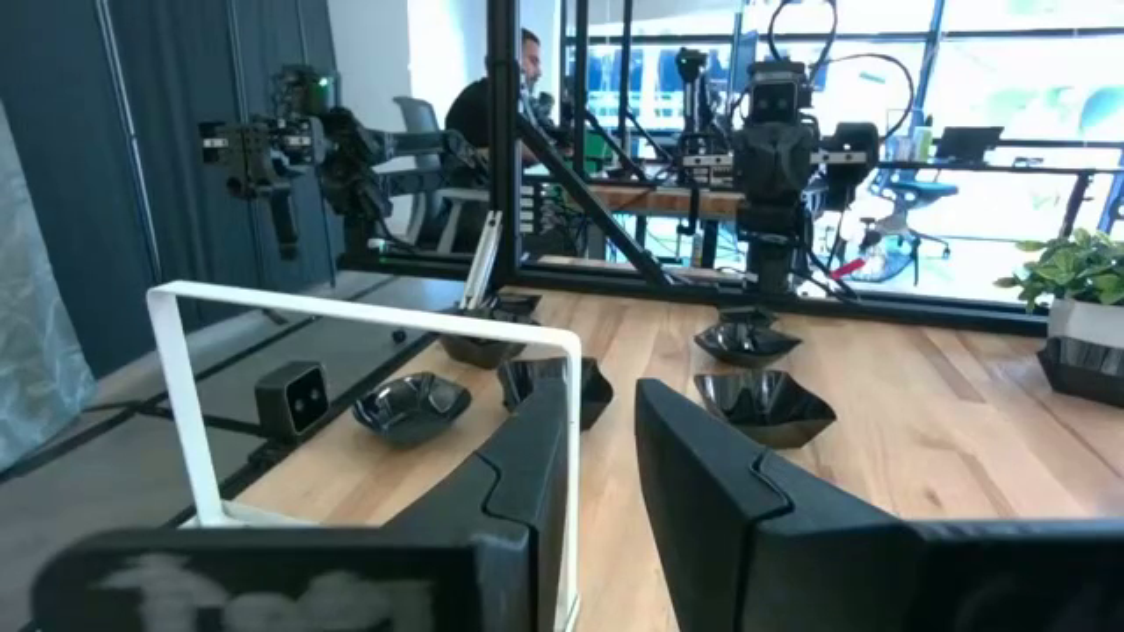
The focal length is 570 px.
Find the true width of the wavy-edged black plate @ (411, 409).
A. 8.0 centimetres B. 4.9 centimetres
A
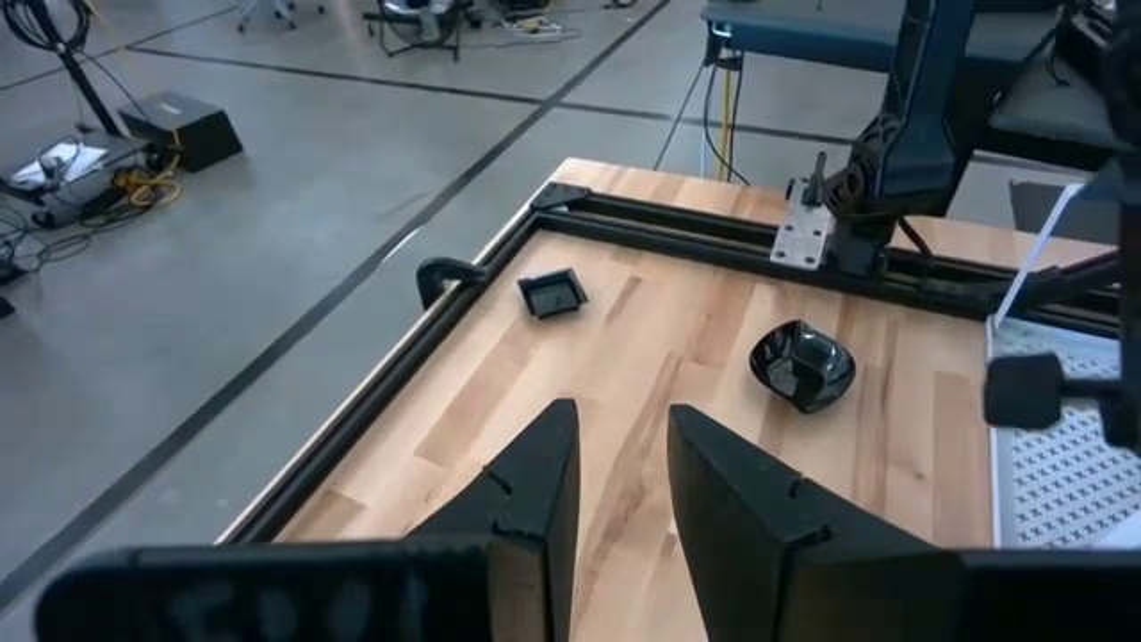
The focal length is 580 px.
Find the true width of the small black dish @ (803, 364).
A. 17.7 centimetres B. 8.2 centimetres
B
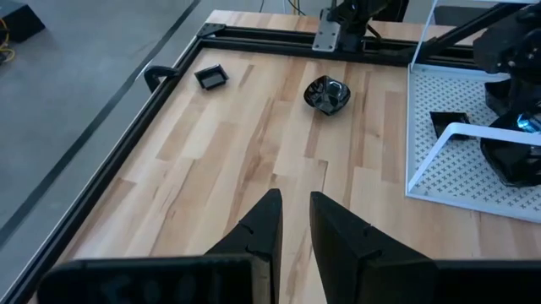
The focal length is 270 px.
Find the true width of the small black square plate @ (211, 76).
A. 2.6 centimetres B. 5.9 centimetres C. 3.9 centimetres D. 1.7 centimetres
B
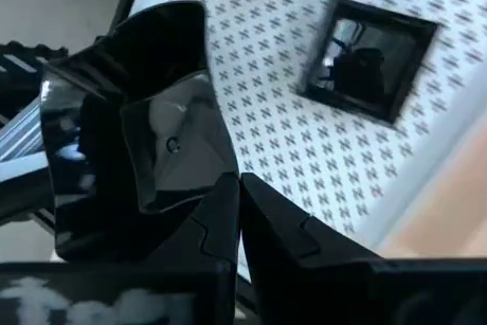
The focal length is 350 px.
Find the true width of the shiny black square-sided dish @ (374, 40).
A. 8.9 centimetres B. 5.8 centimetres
B
